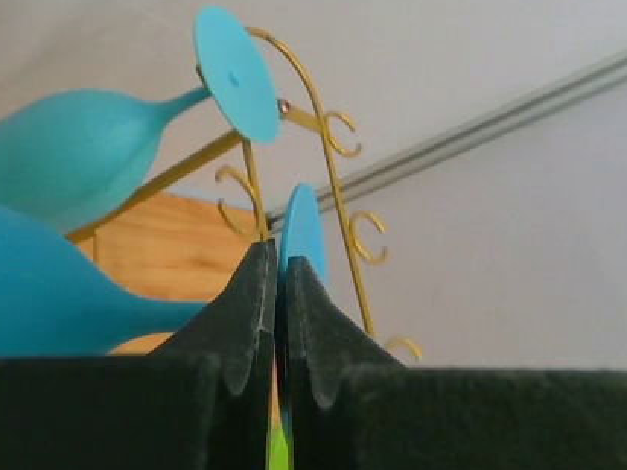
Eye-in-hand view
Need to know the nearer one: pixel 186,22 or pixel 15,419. pixel 15,419
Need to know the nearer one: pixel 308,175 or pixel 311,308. pixel 311,308
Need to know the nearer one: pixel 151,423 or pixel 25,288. pixel 151,423
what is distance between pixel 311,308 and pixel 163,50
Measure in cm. 43.0 cm
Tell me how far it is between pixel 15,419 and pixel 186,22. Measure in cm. 46.4 cm
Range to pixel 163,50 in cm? 48.0 cm
